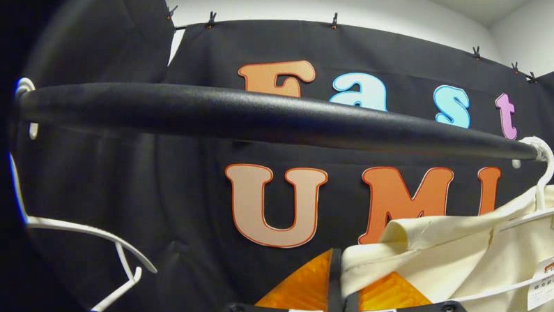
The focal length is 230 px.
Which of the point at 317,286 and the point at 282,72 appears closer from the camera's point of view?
the point at 317,286

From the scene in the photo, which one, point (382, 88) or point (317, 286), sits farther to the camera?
point (382, 88)

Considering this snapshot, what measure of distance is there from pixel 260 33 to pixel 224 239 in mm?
902

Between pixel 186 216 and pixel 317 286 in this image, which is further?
pixel 186 216

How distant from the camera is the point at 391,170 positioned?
632 mm

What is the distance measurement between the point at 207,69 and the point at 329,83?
488 mm

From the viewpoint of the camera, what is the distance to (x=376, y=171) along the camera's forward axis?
637mm

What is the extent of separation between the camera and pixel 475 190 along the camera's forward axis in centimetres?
54.5

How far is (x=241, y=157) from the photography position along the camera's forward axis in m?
0.719

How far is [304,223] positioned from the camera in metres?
0.658

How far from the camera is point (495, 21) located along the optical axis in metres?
0.859

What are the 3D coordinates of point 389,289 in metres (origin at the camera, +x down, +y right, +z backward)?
(0.078, 0.050, -0.083)

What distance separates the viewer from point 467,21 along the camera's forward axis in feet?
2.830

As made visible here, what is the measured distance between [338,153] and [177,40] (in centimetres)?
92.9

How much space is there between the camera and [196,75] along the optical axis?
0.805m

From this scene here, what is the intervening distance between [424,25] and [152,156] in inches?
59.83

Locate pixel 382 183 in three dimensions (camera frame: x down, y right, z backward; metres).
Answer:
(0.101, 0.323, -0.630)
